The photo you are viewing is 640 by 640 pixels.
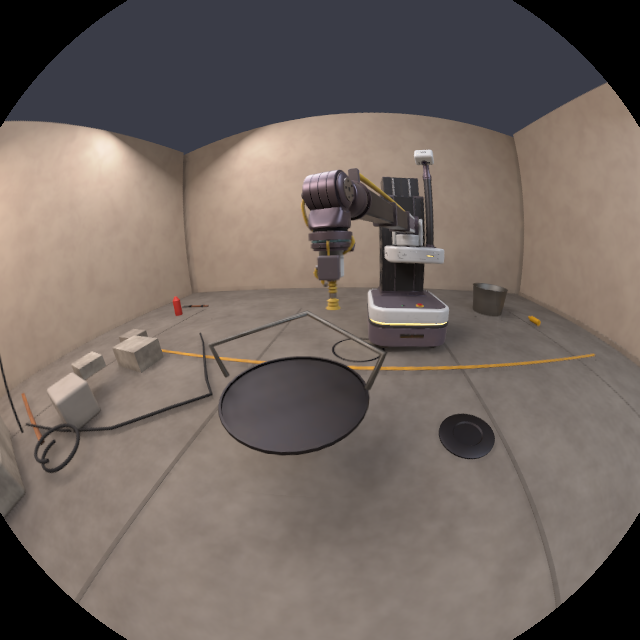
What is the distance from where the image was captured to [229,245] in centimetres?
304.6

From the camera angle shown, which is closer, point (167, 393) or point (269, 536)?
point (269, 536)

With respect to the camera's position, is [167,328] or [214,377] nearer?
[214,377]

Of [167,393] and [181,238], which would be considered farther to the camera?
[181,238]

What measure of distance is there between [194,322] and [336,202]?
2027mm

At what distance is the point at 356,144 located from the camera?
2275 mm

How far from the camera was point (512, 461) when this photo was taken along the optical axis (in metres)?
0.42

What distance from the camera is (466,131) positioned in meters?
1.85

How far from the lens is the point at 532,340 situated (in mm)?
1131

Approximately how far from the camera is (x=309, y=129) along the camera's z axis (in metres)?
2.28

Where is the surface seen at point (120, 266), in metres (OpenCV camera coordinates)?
(-2.417, -0.648, 1.913)

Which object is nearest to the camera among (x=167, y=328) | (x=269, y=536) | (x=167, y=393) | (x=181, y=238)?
(x=269, y=536)

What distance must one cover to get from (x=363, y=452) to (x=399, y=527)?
10.83 inches

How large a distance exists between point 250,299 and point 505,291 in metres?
2.74

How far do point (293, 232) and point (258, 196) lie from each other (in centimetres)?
75.5

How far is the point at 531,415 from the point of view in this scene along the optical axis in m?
0.56

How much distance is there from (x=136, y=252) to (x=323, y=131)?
115.35 inches

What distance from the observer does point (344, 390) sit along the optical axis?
54.7 centimetres

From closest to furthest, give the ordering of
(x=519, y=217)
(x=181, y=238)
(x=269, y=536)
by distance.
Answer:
(x=269, y=536) < (x=519, y=217) < (x=181, y=238)

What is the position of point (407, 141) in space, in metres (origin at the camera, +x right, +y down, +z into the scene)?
(1.142, -2.330, 2.129)

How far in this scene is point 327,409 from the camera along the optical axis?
1.584ft

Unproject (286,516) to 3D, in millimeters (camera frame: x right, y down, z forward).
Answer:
(-84, 494, 409)

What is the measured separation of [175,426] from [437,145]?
3721 millimetres
